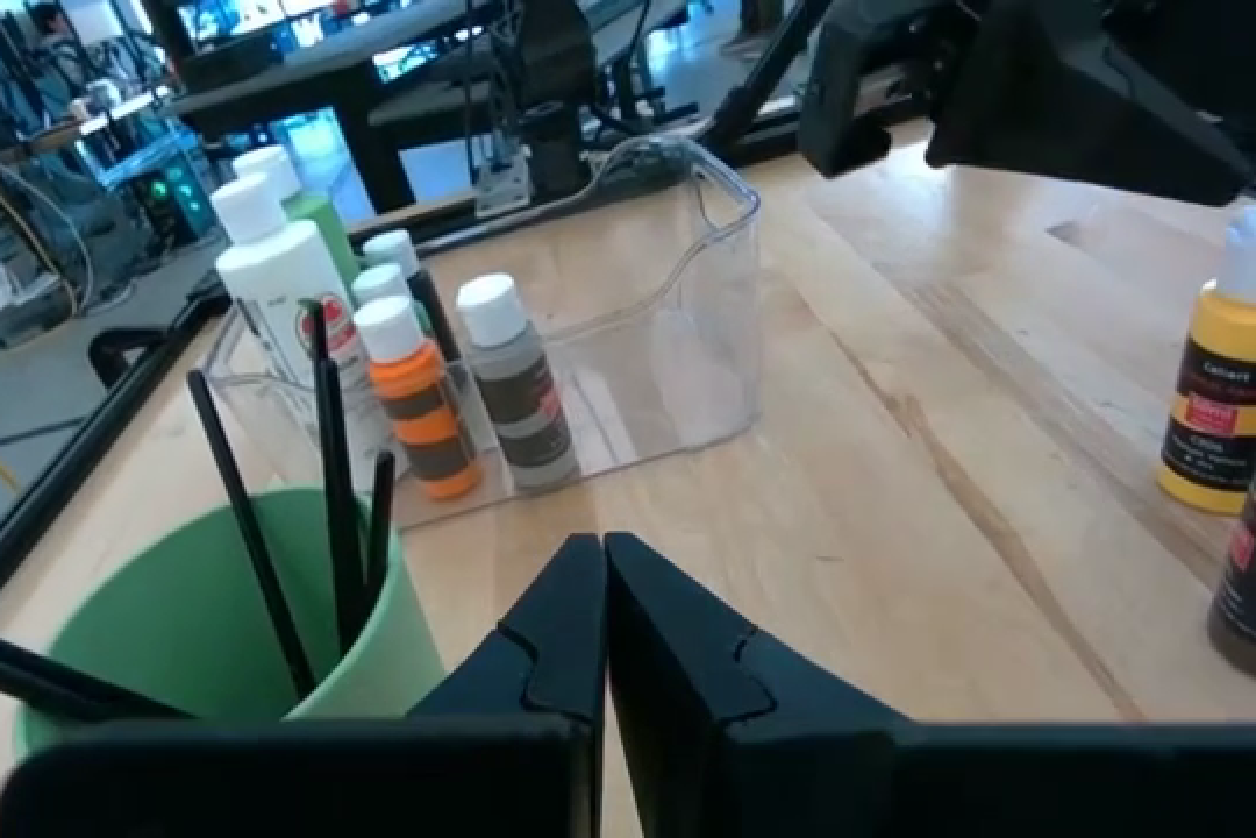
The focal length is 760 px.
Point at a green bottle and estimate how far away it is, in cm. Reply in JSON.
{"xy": [268, 161], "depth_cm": 36.5}
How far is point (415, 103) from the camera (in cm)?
106.9
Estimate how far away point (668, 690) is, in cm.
7.1
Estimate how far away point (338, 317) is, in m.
0.358
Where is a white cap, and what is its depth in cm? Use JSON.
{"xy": [489, 306], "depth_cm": 32.6}
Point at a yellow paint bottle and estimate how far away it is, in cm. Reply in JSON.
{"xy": [1212, 434], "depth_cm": 24.5}
